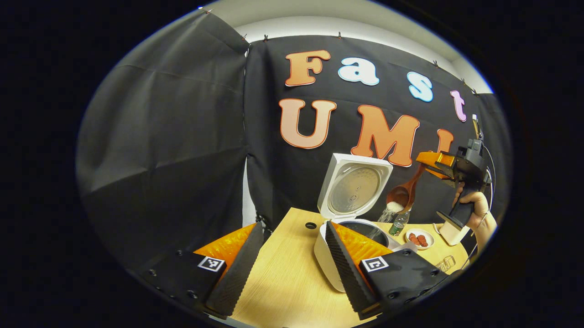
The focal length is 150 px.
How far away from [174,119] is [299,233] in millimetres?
760

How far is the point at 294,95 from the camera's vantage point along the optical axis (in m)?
0.754

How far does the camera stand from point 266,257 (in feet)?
1.395

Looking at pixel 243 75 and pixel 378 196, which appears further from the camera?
pixel 243 75

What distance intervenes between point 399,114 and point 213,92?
0.964 meters

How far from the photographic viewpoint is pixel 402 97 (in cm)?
55.1

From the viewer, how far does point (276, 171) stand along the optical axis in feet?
3.273

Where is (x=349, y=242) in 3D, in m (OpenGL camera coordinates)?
(0.047, -0.071, -0.099)

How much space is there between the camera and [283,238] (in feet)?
1.851

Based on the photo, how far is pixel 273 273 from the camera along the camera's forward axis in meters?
0.348

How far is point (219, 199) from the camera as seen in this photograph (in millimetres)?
732

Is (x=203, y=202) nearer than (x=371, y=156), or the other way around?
(x=203, y=202)

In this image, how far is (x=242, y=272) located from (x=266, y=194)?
100.0cm

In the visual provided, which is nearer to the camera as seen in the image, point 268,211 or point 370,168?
point 370,168

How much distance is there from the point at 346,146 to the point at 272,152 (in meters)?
0.478

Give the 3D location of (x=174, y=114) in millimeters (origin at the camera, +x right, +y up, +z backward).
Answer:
(-438, 219, -372)

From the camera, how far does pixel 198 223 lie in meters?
0.573
